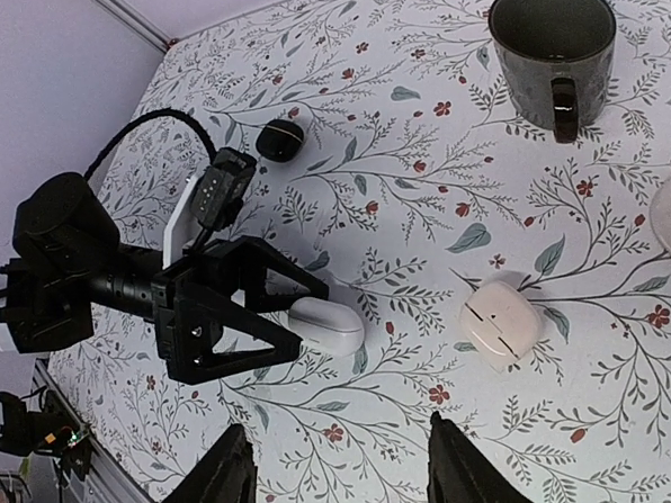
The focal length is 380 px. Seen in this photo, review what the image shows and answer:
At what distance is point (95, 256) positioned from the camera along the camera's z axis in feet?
0.757

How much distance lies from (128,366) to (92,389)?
110 mm

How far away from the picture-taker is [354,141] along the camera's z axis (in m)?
0.352

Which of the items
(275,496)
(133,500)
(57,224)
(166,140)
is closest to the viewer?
(57,224)

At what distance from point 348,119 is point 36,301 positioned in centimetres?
32.3

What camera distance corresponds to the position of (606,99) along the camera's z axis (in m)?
0.229

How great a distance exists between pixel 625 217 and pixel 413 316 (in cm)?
17.3

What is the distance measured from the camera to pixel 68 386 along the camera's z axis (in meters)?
0.500

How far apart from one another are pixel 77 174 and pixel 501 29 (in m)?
0.318

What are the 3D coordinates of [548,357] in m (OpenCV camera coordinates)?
(0.140, 0.070, 0.219)

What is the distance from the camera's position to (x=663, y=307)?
186mm

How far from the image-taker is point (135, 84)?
70.6 centimetres

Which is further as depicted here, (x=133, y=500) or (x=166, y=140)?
(x=166, y=140)

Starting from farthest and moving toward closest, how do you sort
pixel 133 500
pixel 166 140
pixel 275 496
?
pixel 166 140
pixel 133 500
pixel 275 496

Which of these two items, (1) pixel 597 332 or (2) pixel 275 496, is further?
(2) pixel 275 496

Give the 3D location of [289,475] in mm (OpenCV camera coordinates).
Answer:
(-38, 187, 281)

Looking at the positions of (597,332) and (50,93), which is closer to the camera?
(597,332)

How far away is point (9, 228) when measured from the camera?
0.534m

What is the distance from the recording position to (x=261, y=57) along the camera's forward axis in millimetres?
481

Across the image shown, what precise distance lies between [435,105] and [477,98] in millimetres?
40

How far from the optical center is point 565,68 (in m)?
0.182

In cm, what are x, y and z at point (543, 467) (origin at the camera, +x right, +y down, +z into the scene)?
(13.5, 14.1, 19.7)

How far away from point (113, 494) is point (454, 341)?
1.559 feet
